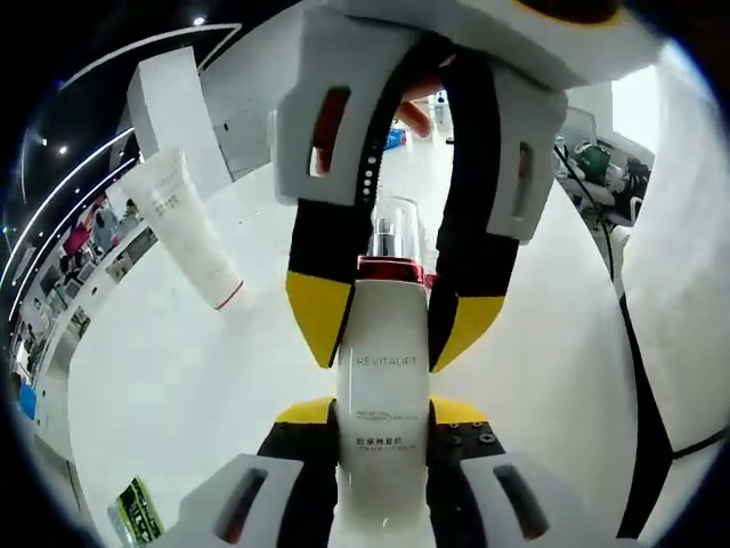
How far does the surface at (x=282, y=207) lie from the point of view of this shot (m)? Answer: ~0.430 meters
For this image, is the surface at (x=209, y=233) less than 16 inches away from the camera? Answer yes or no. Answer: yes
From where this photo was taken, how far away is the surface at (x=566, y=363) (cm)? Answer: ~13.0 centimeters
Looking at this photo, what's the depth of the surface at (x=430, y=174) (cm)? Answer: ~42.1 centimeters
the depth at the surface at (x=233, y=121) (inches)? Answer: ~84.9 inches
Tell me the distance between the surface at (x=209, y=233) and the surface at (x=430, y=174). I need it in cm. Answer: ~39.5 centimeters
